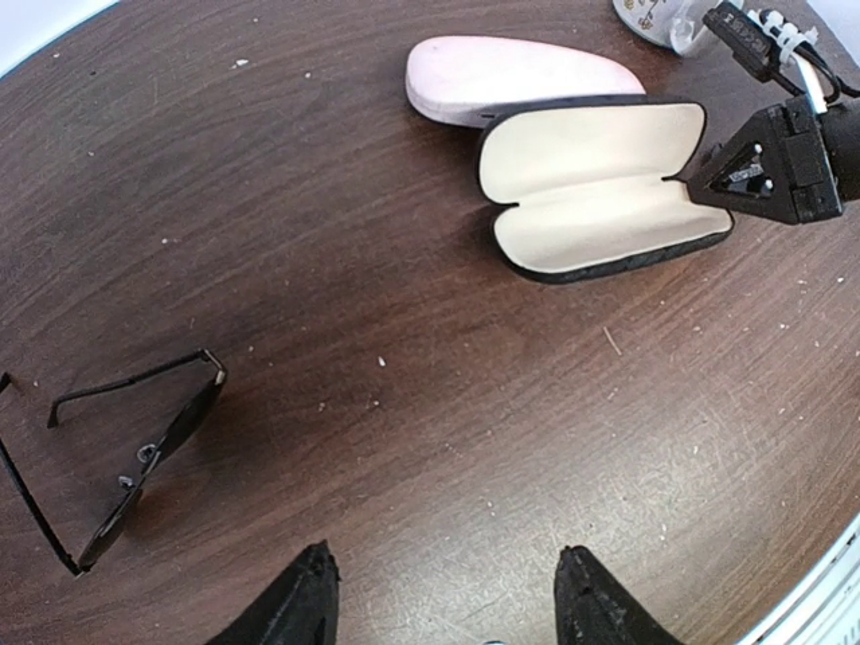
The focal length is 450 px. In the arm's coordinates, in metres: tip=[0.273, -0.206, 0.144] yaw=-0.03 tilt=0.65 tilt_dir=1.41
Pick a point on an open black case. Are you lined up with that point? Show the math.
Open black case: pixel (605, 188)
Spot straight below the gripper: (419, 495)
Gap right in the picture ~ 0.108 m
Gap up in the picture ~ 0.173 m
Picture right, in the arm's axes = (cos(yaw), sin(yaw)) = (cos(-0.03), sin(-0.03)) = (1.000, -0.030)
Picture up, in the arm's axes = (-sin(yaw), cos(yaw)) = (0.030, 1.000)
Move = gap right * picture right + gap up * picture up = 0.108 * (1.000, -0.030) + 0.173 * (0.030, 1.000) = (0.113, 0.170) m
Target = tip + move = (0.273, -0.206) + (0.113, 0.170) = (0.386, -0.036) m
Length of the move = sqrt(0.113**2 + 0.170**2) = 0.204 m
Lined up (within 0.02 m)? 0.204 >= 0.02, so no
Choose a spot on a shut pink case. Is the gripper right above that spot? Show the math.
Shut pink case: pixel (518, 74)
Spot straight below the gripper: (419, 495)
Gap right in the picture ~ 0.050 m
Gap up in the picture ~ 0.231 m
Picture right, in the arm's axes = (cos(yaw), sin(yaw)) = (cos(-0.03), sin(-0.03)) = (1.000, -0.030)
Picture up, in the arm's axes = (-sin(yaw), cos(yaw)) = (0.030, 1.000)
Move = gap right * picture right + gap up * picture up = 0.050 * (1.000, -0.030) + 0.231 * (0.030, 1.000) = (0.057, 0.230) m
Target = tip + move = (0.273, -0.206) + (0.057, 0.230) = (0.330, 0.024) m
Length of the move = sqrt(0.057**2 + 0.230**2) = 0.237 m
Lined up (within 0.02 m)? 0.237 >= 0.02, so no
